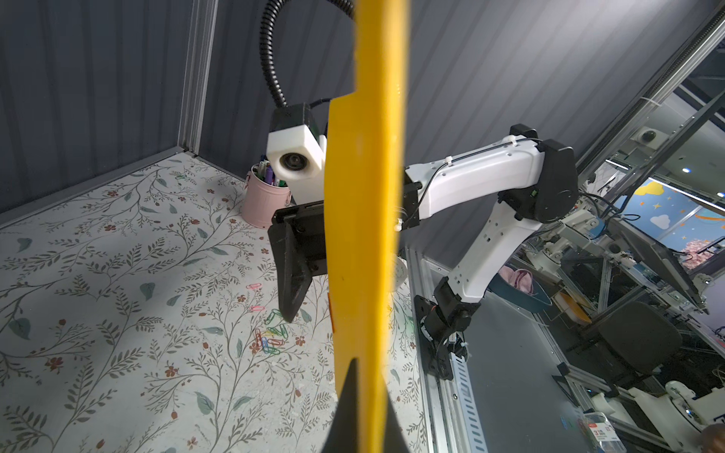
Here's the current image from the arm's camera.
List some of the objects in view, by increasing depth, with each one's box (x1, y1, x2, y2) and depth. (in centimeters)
pink pen holder: [239, 171, 291, 229], 57.3 cm
computer monitor: [607, 217, 702, 307], 63.6 cm
blue bin: [487, 273, 552, 313], 90.4 cm
black chair: [566, 302, 682, 388], 196.6 cm

